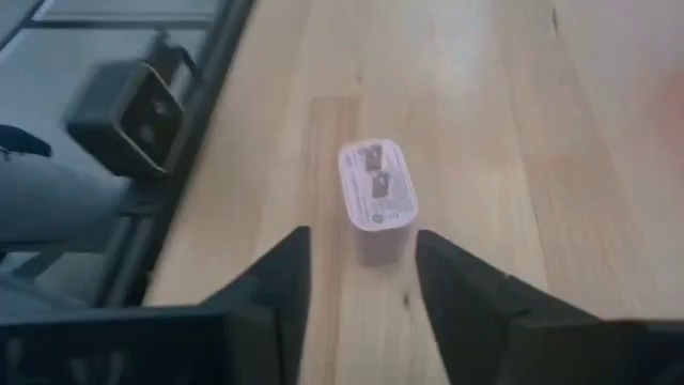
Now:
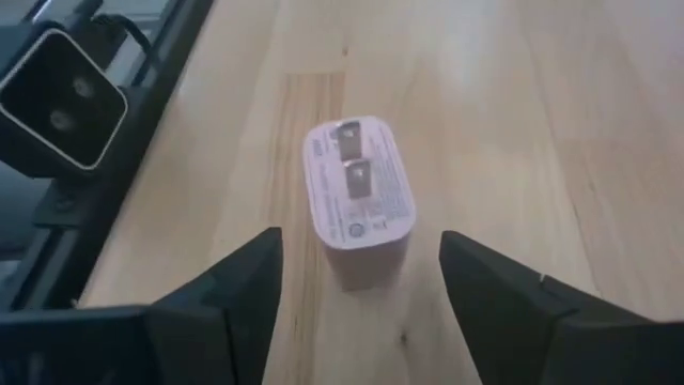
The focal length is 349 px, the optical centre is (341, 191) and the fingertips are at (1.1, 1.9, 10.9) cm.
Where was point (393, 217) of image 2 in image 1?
[402, 211]
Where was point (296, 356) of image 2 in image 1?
[327, 319]
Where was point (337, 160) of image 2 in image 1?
[363, 170]
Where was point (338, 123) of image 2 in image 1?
[363, 144]
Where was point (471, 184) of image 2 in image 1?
[458, 188]
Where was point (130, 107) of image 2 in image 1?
[186, 119]
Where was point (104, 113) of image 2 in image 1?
[170, 125]
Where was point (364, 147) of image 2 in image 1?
[383, 162]
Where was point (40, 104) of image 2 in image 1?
[135, 120]
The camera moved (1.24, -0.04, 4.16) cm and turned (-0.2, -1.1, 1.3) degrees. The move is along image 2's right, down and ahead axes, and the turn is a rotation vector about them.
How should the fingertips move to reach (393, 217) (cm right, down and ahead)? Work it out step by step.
Match in image 1: (402, 211)
Lens distortion: small
Corrected for the turn = (402, 211) rotated by (0.2, 1.1, -1.3) degrees = (409, 208)
Disparity in x = 409 - 393 = 16 px
Pixels from centre = 409 - 341 = 68 px
Depth = (focal length × move right - pixels from centre × move ahead) / disparity = (349 × 1.24 - 68 × 4.16) / 16 = (432.76 - 282.88) / 16 = 149.88 / 16 = 9.4 cm
Right of the camera = (x - centre x) × depth / focal length = (393 - 341) × 9.4 / 349 = 1.4 cm
Down from the camera = (y - centre y) × depth / focal length = (217 - 191) × 9.4 / 349 = 0.7 cm
From the fingertips = (right, down, depth) - fingertips = (1.4, 0.7, 9.4) - (1.1, 1.9, 10.9) = (0.3, -1.2, -1.5) cm
Between the fingers? maybe
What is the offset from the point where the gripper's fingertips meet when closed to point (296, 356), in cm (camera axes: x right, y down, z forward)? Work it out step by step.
Match in image 1: (327, 319)
Lens distortion: small
Corrected for the turn = (327, 319) rotated by (0.2, 1.1, -1.3) degrees = (337, 318)
Disparity in x = 337 - 296 = 41 px
Pixels from centre = 337 - 341 = -4 px
Depth = (focal length × move right - pixels from centre × move ahead) / disparity = (349 × 1.24 - (-4) × 4.16) / 41 = (432.76 - (-16.64)) / 41 = 449.4 / 41 = 11.0 cm
Right of the camera = (x - centre x) × depth / focal length = (296 - 341) × 11.0 / 349 = -1.4 cm
Down from the camera = (y - centre y) × depth / focal length = (356 - 191) × 11.0 / 349 = 5.2 cm
From the fingertips = (right, down, depth) - fingertips = (-1.4, 5.2, 11.0) - (1.1, 1.9, 10.9) = (-2.5, 3.3, 0.1) cm
Between the fingers? no
